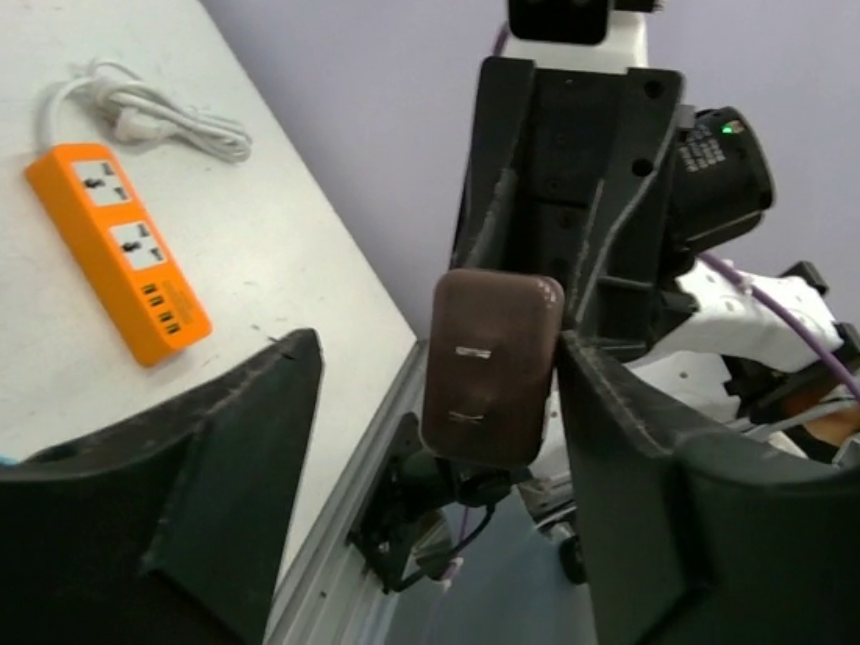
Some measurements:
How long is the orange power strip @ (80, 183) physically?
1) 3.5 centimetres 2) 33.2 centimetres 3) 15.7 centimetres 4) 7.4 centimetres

3) 15.7 centimetres

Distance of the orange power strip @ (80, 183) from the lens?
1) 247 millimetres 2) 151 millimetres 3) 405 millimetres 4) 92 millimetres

3) 405 millimetres

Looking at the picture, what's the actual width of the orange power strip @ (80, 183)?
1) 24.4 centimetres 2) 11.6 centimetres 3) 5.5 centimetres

3) 5.5 centimetres

